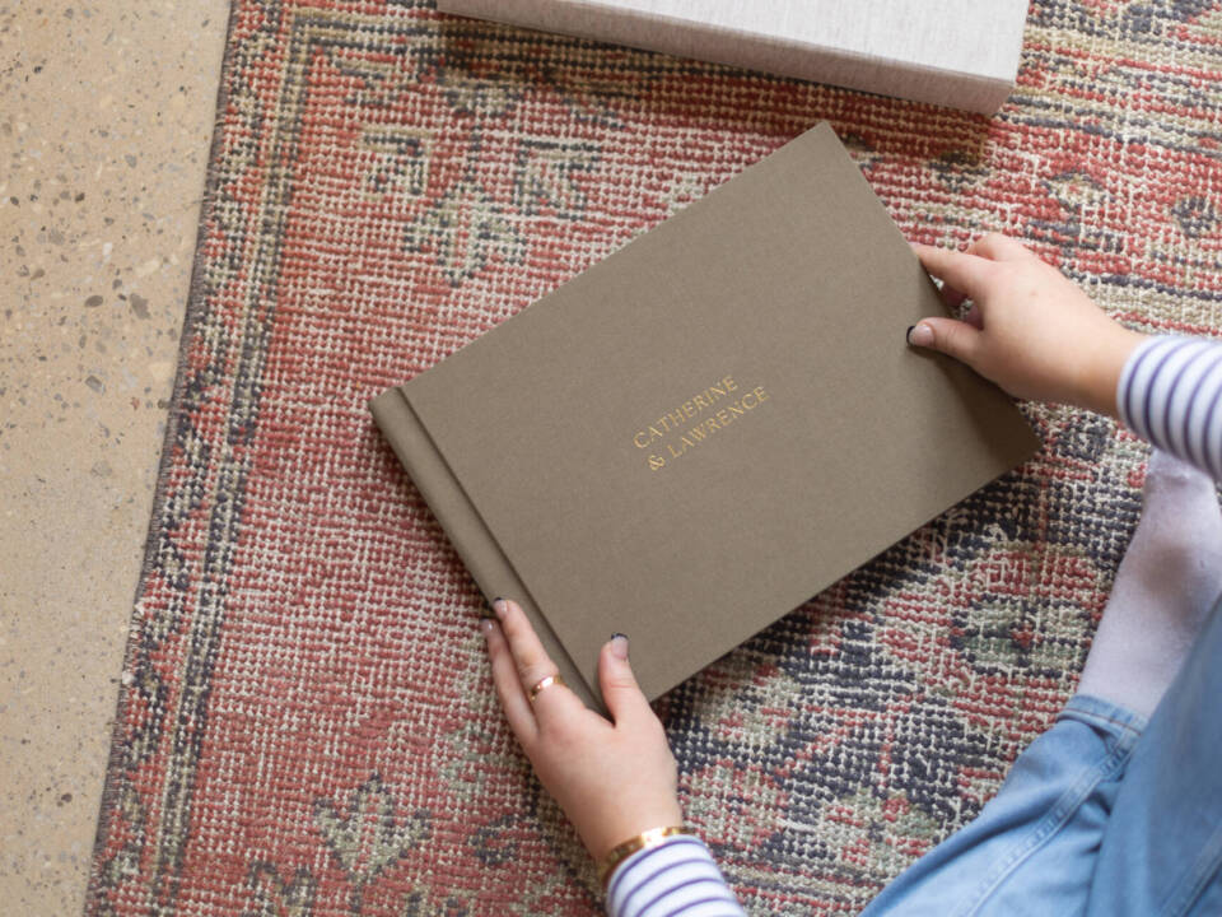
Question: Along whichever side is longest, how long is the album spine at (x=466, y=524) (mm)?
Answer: ~220 millimeters

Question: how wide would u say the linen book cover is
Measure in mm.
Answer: ~316 millimeters

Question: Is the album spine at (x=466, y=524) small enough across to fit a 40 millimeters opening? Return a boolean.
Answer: true

